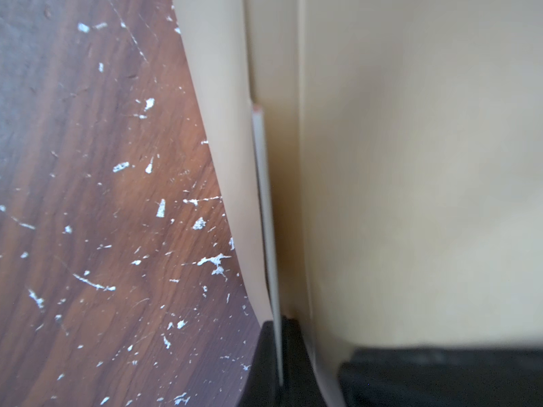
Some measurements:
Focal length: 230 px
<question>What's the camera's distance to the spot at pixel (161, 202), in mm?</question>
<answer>167 mm.</answer>
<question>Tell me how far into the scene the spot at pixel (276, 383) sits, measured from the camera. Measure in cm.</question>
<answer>6.4 cm or so.</answer>
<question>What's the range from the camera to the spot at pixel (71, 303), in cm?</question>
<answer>Roughly 15.4 cm from the viewpoint.</answer>
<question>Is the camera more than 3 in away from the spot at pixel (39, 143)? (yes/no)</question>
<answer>Yes.</answer>
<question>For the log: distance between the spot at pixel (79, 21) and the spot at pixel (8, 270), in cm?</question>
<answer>They're about 13.6 cm apart.</answer>
